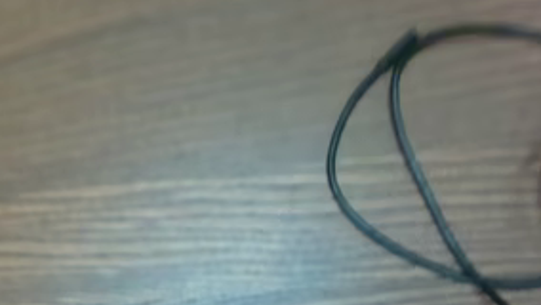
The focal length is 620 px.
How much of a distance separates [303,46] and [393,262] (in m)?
0.144

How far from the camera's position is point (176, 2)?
0.420 m

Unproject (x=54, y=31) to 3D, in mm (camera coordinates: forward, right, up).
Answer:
(412, -148, 84)

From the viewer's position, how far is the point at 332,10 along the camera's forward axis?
41.9cm

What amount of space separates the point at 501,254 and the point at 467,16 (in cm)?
14.8

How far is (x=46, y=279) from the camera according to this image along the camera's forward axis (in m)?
0.354

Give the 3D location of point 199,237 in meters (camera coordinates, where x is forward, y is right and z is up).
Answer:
(0.366, -0.043, -0.050)

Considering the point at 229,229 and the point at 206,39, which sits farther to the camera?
the point at 206,39

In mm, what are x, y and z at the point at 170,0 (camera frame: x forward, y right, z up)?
(421, -69, 102)

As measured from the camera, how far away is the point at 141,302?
1.156 feet

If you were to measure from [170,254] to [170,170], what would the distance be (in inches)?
2.07

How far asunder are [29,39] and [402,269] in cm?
28.2

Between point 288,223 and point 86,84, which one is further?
point 86,84

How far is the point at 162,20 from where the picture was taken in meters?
0.415

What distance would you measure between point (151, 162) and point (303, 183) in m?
0.093

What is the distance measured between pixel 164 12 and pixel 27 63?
99 mm

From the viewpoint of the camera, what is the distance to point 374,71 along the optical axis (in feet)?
1.315

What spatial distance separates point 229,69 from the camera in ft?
1.325

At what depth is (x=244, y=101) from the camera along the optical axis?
396 mm

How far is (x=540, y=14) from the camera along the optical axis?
1.376 ft
